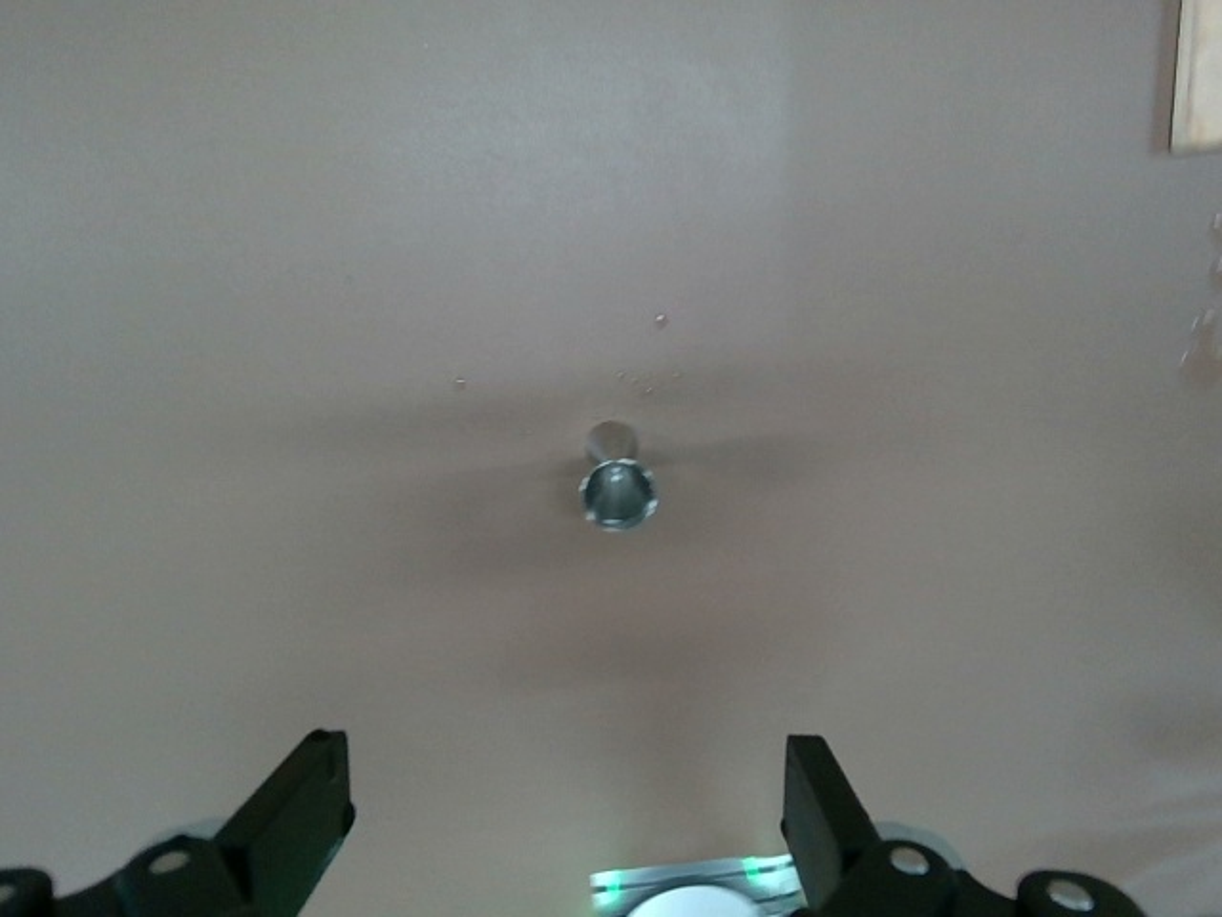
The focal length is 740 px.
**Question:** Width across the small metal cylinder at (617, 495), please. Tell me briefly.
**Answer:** Somewhere near 0.048 meters.

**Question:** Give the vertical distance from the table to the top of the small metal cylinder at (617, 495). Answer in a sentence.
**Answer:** Its top is 0.109 meters up.

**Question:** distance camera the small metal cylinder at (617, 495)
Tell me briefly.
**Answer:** 0.474 meters from the camera.

